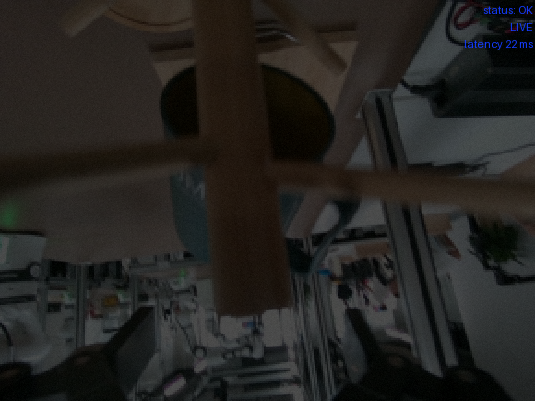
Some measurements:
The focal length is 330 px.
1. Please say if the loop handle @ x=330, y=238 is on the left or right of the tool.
Right.
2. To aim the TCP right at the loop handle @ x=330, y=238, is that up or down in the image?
Up.
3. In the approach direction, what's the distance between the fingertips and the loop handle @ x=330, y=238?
2.5 centimeters.
